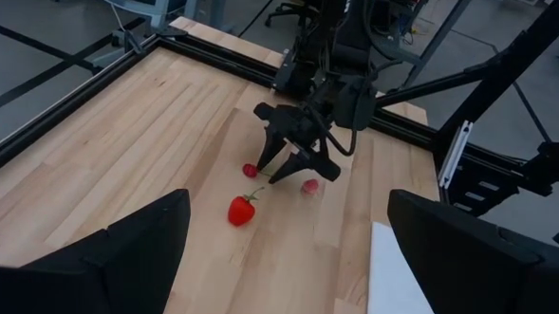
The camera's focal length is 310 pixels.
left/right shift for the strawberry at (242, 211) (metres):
left: 0.042
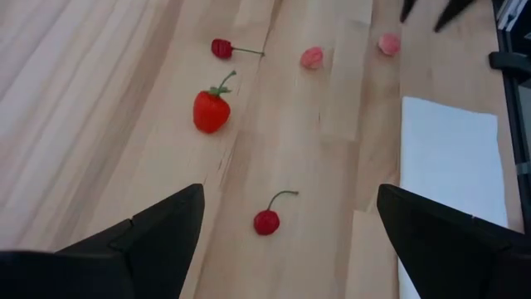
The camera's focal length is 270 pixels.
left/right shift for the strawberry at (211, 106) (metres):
left: 0.069
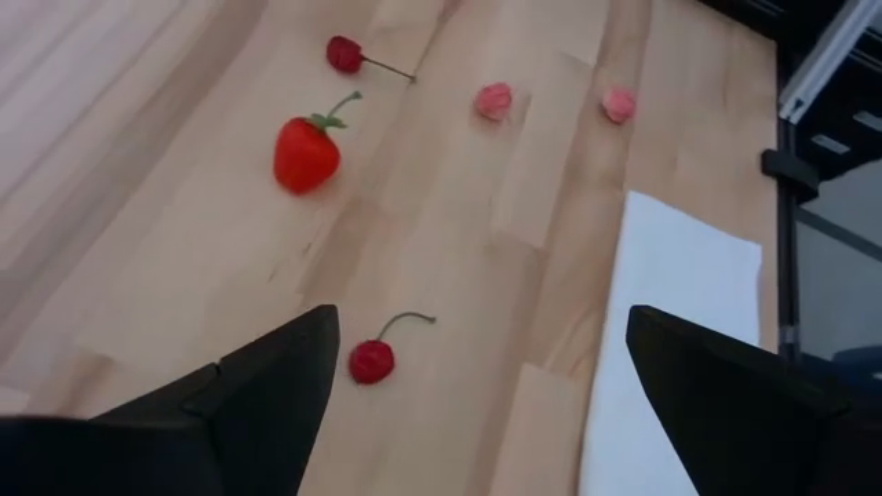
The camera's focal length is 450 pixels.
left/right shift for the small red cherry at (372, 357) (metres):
left: 0.050
